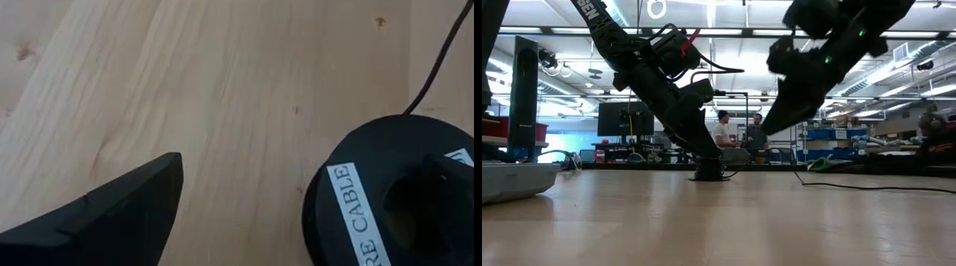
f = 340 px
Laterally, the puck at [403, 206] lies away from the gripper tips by 0.031 m right.
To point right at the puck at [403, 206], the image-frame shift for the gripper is down.
